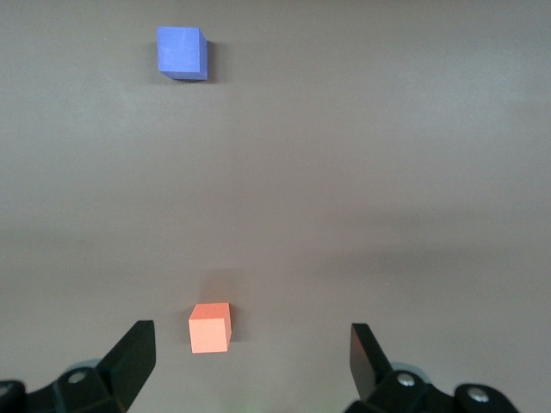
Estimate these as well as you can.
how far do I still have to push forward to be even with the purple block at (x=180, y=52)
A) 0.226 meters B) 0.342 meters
B
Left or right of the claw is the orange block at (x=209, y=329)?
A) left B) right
A
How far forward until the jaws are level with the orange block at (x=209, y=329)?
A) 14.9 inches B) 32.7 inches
A
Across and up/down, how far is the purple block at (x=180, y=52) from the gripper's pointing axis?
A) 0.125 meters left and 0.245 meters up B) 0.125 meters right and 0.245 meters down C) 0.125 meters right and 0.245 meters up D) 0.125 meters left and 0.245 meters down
A
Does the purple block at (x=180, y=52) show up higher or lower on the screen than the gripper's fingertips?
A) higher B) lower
A
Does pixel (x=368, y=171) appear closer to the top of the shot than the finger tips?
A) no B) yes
B
